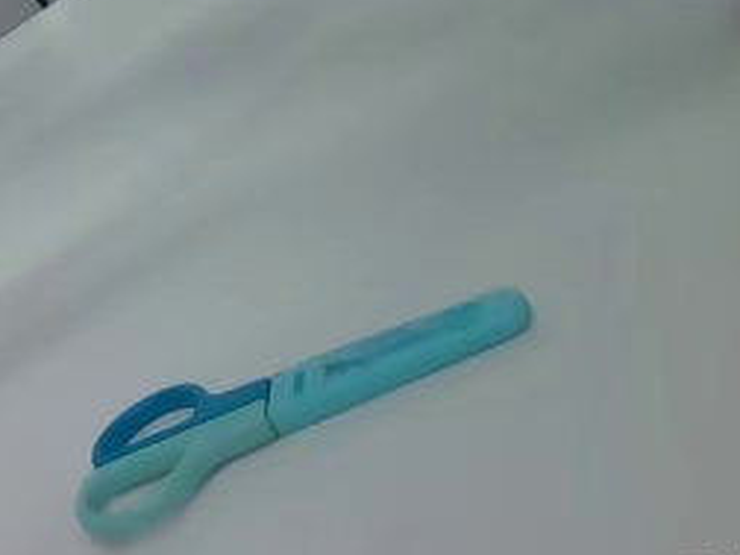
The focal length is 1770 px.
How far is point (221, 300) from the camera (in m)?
0.51
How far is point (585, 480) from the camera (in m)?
0.37
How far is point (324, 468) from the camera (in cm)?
41.8
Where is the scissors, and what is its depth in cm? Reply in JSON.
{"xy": [186, 430], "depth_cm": 44.4}
